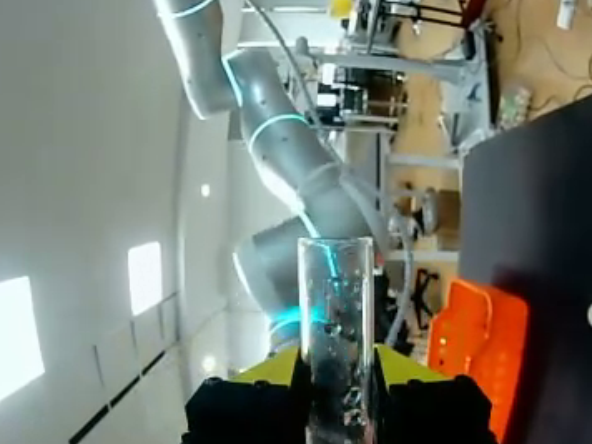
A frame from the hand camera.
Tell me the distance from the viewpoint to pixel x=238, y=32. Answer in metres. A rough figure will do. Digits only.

5.2

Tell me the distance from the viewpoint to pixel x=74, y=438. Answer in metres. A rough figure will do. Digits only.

1.7

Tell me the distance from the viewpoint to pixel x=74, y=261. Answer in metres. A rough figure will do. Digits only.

2.0

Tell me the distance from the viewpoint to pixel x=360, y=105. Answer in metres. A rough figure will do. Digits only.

4.4

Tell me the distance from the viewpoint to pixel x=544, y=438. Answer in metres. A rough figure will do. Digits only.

0.3

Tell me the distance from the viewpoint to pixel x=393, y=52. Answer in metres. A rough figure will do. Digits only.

4.3

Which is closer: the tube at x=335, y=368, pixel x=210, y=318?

tube at x=335, y=368

